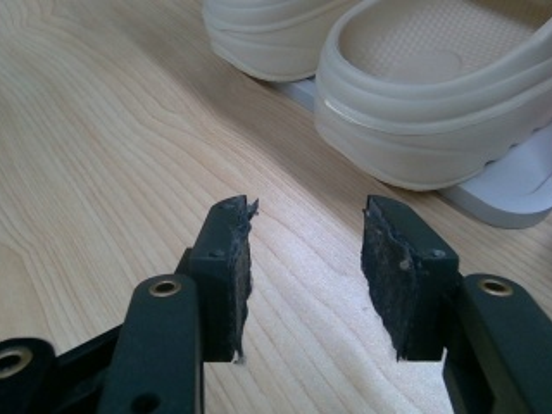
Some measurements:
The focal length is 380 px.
**Distance between the clogs at (430, 85) and the spot at pixel (128, 216) please
Use centimetres.**
16.2 centimeters

**what is distance of the spot at pixel (128, 216) to the camera
Use centimetres.**
20.6 centimeters

**The spot at pixel (223, 138) closer than the spot at pixel (402, 161)?**
no

**is the camera less than 30 centimeters away from the clogs at (430, 85)**
yes

**Say which is nearer to the lens: the spot at pixel (57, 242) or the spot at pixel (11, 92).**
the spot at pixel (57, 242)

**Calculate the distance from the spot at pixel (402, 161) to the spot at pixel (451, 54). Use centimetres.**
6.7 centimeters

**What's the z-distance of the spot at pixel (290, 223) from the camera? Use centimetres.**
18.7 centimeters

**Tell me the distance between the spot at pixel (11, 92) and the spot at pixel (57, 242). Use centimetres.**
16.7 centimeters

